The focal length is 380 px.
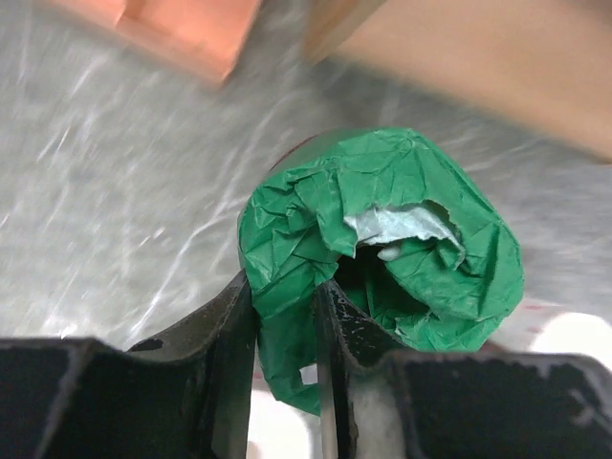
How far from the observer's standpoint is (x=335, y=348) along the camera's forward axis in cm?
7.3

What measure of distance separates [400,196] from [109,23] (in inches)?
10.75

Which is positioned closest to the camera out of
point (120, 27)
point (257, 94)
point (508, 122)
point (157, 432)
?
point (157, 432)

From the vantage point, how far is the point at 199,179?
32.8cm

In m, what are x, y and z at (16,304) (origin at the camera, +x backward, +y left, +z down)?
(-0.293, 0.228, 0.057)

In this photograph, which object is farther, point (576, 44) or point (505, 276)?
point (576, 44)

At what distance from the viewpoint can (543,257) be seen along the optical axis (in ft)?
1.542

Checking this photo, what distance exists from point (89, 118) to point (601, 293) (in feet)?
2.116

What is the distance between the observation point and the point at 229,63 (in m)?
0.290

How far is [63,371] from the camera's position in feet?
0.117

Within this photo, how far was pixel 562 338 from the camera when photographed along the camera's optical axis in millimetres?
330

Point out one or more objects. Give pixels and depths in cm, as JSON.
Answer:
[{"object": "green plastic-wrapped roll", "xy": [383, 239], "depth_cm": 10.4}]

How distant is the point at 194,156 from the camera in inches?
12.81

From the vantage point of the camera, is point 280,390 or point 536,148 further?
point 536,148

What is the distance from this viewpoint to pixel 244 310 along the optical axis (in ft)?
0.354

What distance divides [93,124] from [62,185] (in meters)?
0.055

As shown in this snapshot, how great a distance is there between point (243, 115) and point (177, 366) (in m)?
0.308

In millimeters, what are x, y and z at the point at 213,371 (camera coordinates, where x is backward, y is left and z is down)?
(-76, 19, 28)
